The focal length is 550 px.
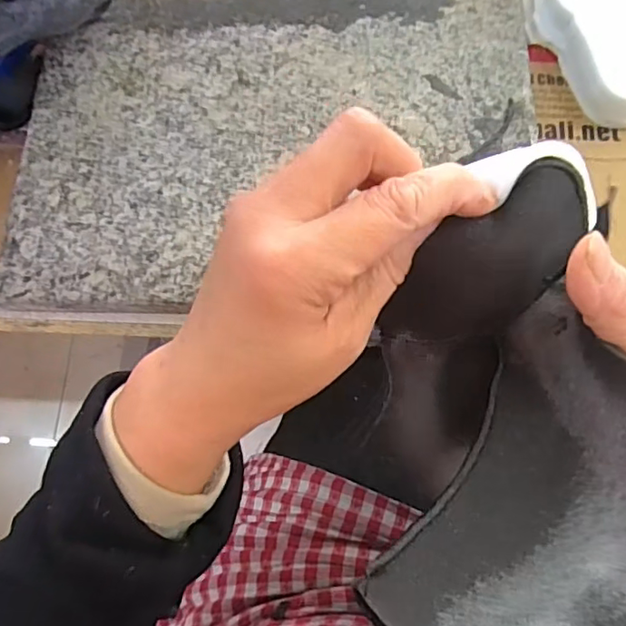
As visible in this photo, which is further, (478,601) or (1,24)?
(1,24)

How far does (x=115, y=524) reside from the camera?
22.3 cm

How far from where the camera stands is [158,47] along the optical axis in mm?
452

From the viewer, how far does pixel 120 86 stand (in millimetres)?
442

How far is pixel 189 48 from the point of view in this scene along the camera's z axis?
0.449 metres

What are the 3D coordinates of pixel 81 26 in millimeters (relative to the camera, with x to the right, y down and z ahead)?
(-197, -244, 461)

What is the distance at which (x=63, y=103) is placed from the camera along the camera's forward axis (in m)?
0.442

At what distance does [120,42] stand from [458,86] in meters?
0.284

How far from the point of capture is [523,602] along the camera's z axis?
214mm

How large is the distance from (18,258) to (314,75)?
0.266 meters

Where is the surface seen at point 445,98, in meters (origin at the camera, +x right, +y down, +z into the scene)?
(0.103, -0.167, 0.418)

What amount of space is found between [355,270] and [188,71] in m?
0.340

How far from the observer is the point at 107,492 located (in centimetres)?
22.4

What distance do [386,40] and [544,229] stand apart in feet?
0.973

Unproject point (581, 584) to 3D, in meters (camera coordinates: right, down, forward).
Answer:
(0.103, 0.104, 0.211)

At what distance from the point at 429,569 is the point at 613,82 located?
36.8 centimetres

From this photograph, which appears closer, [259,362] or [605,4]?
[259,362]

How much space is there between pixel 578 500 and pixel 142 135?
383 mm

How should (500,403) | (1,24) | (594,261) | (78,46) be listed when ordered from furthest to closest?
(78,46) > (1,24) > (500,403) > (594,261)

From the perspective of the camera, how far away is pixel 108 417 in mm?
239

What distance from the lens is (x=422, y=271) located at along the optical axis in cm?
22.5

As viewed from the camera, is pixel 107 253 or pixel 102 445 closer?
pixel 102 445

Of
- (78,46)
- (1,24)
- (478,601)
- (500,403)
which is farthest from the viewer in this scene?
(78,46)
